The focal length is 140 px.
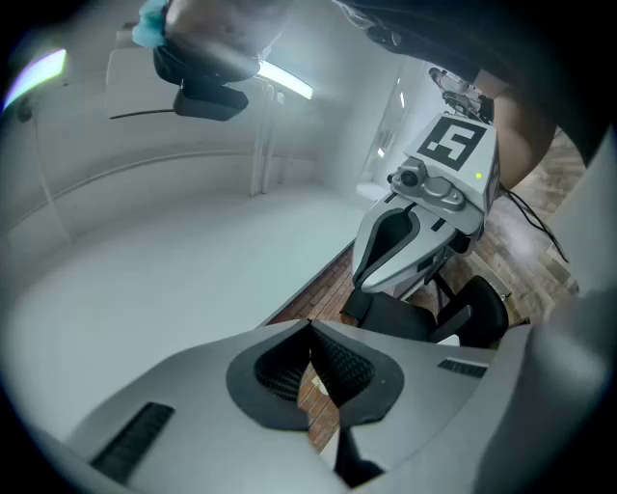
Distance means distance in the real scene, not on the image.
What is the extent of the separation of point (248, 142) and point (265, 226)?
1419 mm

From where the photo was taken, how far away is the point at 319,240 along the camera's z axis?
1.427 metres

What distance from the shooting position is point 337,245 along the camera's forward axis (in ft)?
4.771

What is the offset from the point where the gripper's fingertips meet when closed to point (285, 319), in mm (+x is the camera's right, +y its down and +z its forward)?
(-156, 413, 762)

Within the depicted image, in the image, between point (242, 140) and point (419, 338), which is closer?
point (419, 338)

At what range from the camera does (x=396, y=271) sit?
0.110m

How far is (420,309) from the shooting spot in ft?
3.002

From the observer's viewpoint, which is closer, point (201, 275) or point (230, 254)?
point (201, 275)

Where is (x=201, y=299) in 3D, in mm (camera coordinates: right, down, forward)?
(-587, 288, 670)

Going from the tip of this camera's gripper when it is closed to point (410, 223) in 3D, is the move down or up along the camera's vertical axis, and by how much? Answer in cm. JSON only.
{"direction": "up", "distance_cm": 7.8}

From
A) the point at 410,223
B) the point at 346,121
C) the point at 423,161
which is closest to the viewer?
the point at 423,161

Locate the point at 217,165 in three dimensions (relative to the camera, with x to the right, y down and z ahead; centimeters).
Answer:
(-113.3, -101.7, 149.1)

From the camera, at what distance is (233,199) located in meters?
1.609

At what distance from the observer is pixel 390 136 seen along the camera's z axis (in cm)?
395.8

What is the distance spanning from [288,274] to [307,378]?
651 millimetres

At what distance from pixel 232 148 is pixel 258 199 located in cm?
83.0

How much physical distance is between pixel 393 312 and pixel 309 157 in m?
3.023

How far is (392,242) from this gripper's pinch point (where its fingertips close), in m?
0.113

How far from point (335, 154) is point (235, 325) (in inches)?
131.67

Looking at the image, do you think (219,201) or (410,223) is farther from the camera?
(219,201)

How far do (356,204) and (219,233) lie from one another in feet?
8.446

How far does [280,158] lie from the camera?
7.123 feet

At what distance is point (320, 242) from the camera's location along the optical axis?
1409 millimetres

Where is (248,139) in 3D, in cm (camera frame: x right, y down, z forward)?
(-85.9, -153.4, 170.0)

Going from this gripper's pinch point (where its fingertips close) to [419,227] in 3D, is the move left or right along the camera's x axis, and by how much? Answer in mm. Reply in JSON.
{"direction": "right", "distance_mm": 94}

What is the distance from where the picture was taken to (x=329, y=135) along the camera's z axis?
2.667 metres

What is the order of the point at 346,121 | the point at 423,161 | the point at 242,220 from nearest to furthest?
the point at 423,161
the point at 242,220
the point at 346,121
